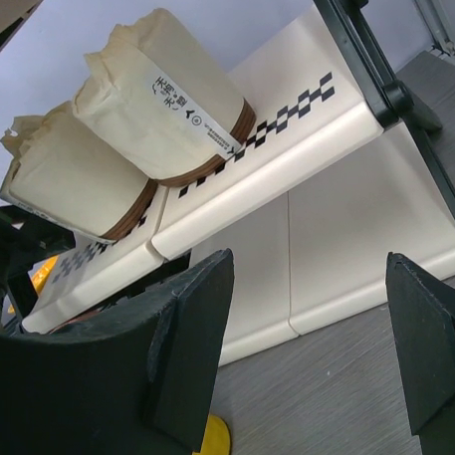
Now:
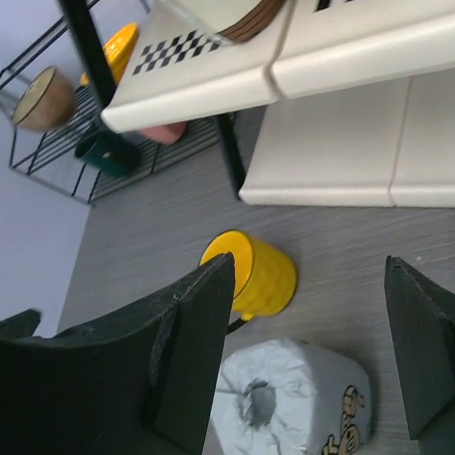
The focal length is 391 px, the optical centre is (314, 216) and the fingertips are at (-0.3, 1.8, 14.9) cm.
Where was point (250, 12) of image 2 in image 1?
[125, 215]
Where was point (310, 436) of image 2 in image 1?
out of view
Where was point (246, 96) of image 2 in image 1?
[137, 267]
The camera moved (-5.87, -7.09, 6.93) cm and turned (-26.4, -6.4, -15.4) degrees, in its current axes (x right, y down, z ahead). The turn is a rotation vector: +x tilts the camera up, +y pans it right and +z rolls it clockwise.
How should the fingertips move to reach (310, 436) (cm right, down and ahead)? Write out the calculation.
Same point in image 1: out of view, so can't triangulate
Depth: about 27.9 cm
Right of the camera: about -0.3 cm
Down from the camera: about 15.9 cm
Offset = (right, down, depth) - fingertips = (-0.3, 15.9, 27.9) - (-0.3, 1.8, 14.9) = (0.0, 14.1, 13.0) cm
Would the fingertips close on that exact spot? no
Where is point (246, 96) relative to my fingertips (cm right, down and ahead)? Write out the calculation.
Same point in image 1: (137, 267)
Lens distortion: small
Corrected for the turn = (137, 267) rotated by (26.4, 6.4, 15.4) degrees = (194, 39)
Shift in y = 39 - 96 = -57 px
Pixels from centre = 39 - 216 = -177 px
Depth = (focal length * move down - pixels from centre * move ahead) / shift = (391 * (-7.09) - (-177) * 6.93) / (-57) = (-2772.19 - (-1226.61)) / (-57) = -1545.58 / (-57) = 27.1 cm
Right of the camera = (x - centre x) * depth / focal length = (246 - 314) * 27.1 / 391 = -4.7 cm
Down from the camera = (y - centre y) * depth / focal length = (96 - 216) * 27.1 / 391 = -8.3 cm
Offset = (right, down, depth) - fingertips = (-4.7, -8.3, 27.1) - (-0.3, 1.8, 14.9) = (-4.4, -10.1, 12.2) cm
Would the fingertips close on that exact spot? no
